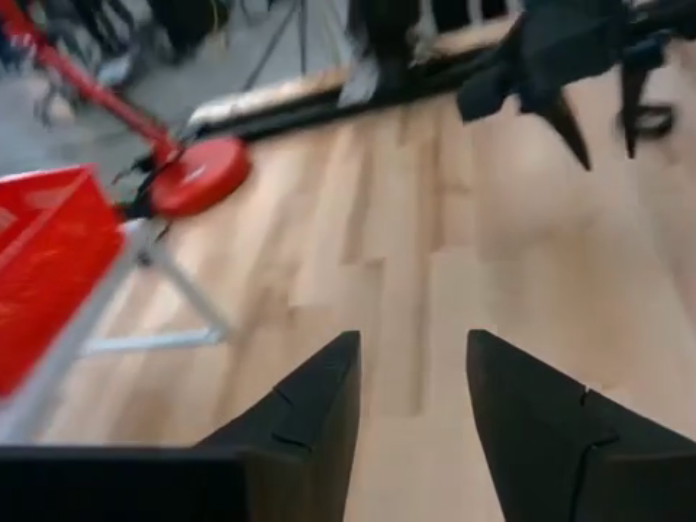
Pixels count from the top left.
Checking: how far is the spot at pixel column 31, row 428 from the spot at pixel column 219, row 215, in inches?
14.4 in
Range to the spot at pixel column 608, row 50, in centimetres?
26.1 cm
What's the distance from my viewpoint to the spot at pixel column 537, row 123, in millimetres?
491 mm
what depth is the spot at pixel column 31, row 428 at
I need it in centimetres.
26.3 cm
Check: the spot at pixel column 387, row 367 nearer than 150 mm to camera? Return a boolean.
false
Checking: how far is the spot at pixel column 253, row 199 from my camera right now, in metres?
0.594 m
